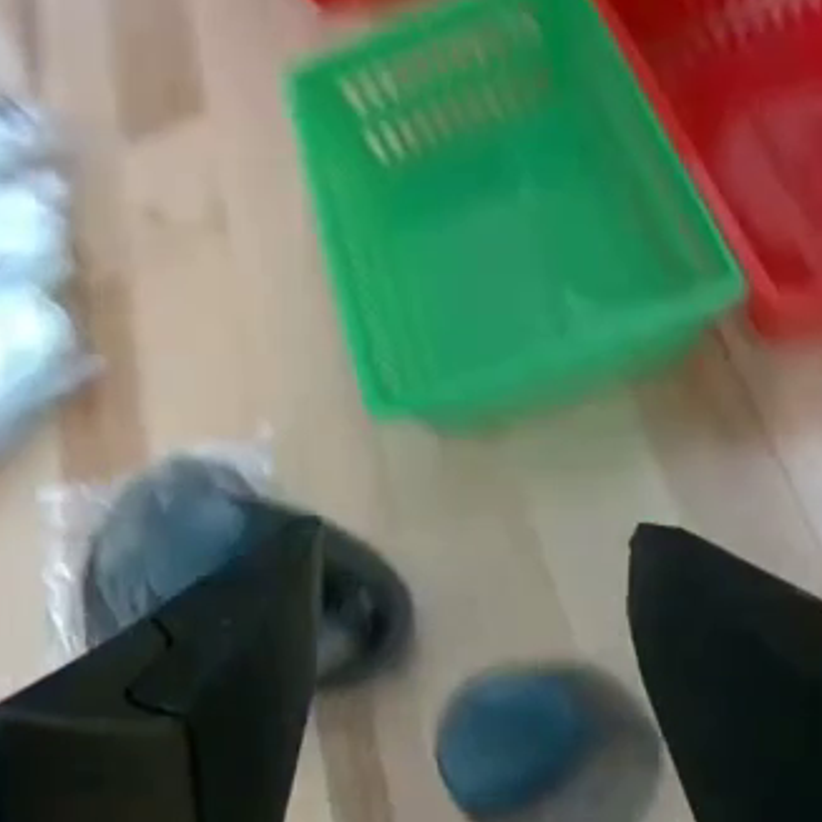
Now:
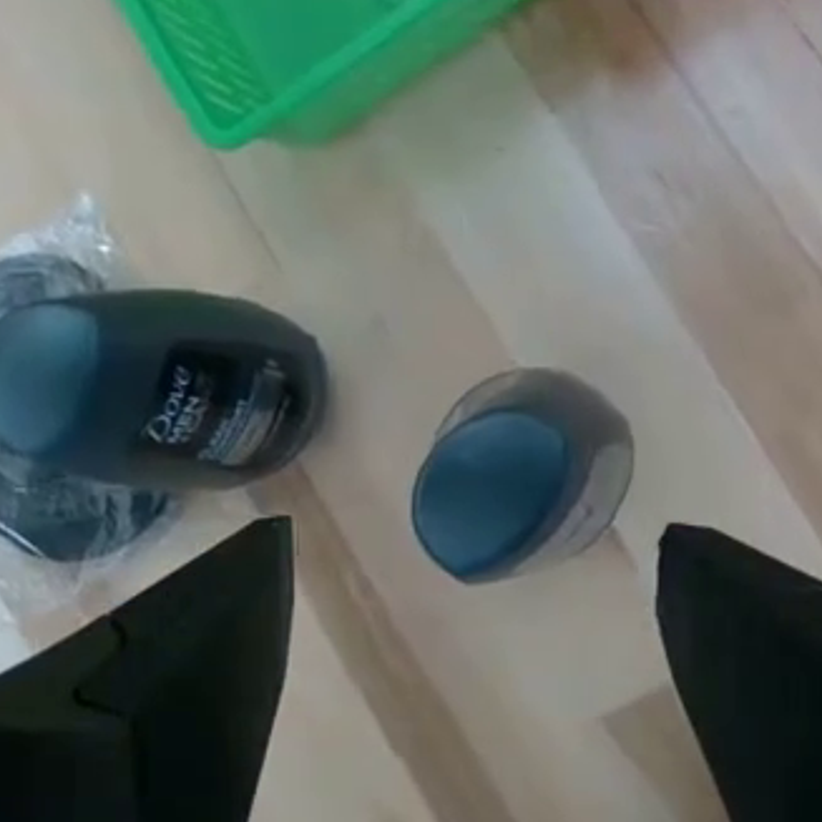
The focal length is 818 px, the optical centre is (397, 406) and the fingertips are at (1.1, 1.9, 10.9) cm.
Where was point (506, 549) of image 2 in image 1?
[507, 791]
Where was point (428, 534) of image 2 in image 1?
[445, 755]
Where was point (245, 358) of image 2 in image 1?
[343, 580]
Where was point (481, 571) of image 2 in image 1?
[483, 807]
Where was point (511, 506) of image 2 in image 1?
[518, 752]
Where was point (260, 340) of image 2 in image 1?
[360, 571]
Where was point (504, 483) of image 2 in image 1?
[515, 727]
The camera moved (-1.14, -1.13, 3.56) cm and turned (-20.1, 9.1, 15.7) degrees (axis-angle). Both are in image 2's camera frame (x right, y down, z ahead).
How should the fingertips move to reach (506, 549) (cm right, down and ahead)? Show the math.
Same point in image 1: (507, 791)
Lens distortion: small
With the camera's turn undone = (507, 791) rotated by (20.1, -9.1, -15.7) degrees = (426, 457)
Disparity in y = 457 - 549 = -92 px
Pixels from centre = 457 - 406 = 51 px
Depth = (focal length × move down - pixels from centre × move ahead) / disparity = (818 × (-1.13) - 51 × 3.56) / (-92) = (-924.34 - 181.56) / (-92) = -1105.9 / (-92) = 12.0 cm
Right of the camera = (x - centre x) × depth / focal length = (506 - 397) × 12.0 / 818 = 1.6 cm
Down from the camera = (y - centre y) × depth / focal length = (549 - 406) × 12.0 / 818 = 2.1 cm
From the fingertips = (right, down, depth) - fingertips = (1.6, 2.1, 12.0) - (1.1, 1.9, 10.9) = (0.5, 0.2, 1.1) cm
Between the fingers? maybe
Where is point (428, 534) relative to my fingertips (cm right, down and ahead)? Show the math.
Same point in image 1: (445, 755)
Lens distortion: small
With the camera's turn undone = (445, 755) rotated by (20.1, -9.1, -15.7) degrees = (364, 445)
Disparity in y = 445 - 534 = -89 px
Pixels from centre = 445 - 406 = 39 px
Depth = (focal length × move down - pixels from centre × move ahead) / disparity = (818 × (-1.13) - 39 × 3.56) / (-89) = (-924.34 - 138.84) / (-89) = -1063.18 / (-89) = 11.9 cm
Right of the camera = (x - centre x) × depth / focal length = (428 - 397) × 11.9 / 818 = 0.5 cm
Down from the camera = (y - centre y) × depth / focal length = (534 - 406) × 11.9 / 818 = 1.9 cm
From the fingertips = (right, down, depth) - fingertips = (0.5, 1.9, 11.9) - (1.1, 1.9, 10.9) = (-0.6, 0.0, 1.0) cm
Between the fingers? maybe
